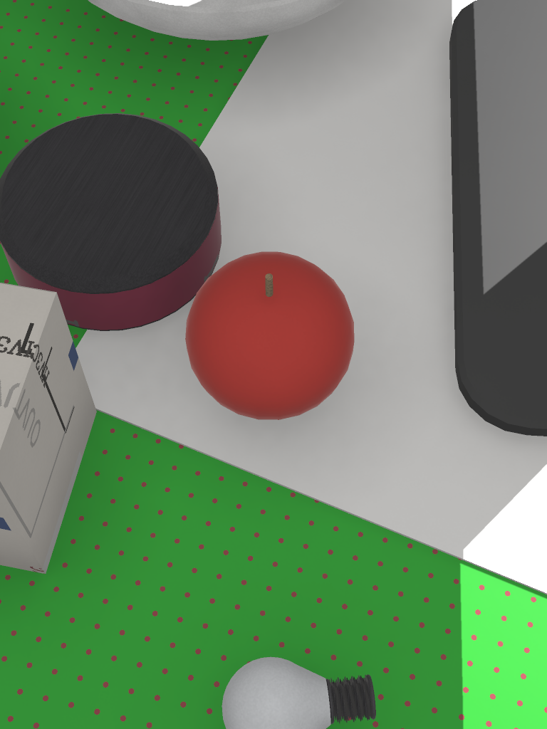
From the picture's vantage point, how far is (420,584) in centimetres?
36.4

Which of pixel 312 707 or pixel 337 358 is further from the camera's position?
pixel 337 358

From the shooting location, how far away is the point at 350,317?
1.218 ft

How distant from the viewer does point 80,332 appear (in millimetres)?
414

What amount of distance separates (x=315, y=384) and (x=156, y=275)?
0.074 metres

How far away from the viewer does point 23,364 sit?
1.023ft

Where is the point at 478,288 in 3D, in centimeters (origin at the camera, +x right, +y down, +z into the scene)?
(7.8, -2.9, 40.9)

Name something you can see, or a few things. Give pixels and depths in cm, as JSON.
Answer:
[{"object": "can", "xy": [112, 219], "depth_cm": 39.5}]

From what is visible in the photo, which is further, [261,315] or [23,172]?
[23,172]

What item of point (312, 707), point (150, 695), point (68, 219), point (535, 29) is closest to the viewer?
point (312, 707)

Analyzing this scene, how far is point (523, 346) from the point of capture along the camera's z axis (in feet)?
1.301

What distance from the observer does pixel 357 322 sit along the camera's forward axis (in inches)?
16.29

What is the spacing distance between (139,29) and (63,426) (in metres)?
0.222

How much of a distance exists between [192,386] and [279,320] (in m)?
0.063

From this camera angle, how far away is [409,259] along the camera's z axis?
0.428 metres

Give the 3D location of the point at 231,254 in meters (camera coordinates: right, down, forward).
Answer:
(-0.017, -0.044, 0.429)

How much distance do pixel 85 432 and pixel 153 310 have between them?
53 millimetres

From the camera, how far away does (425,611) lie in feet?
1.180
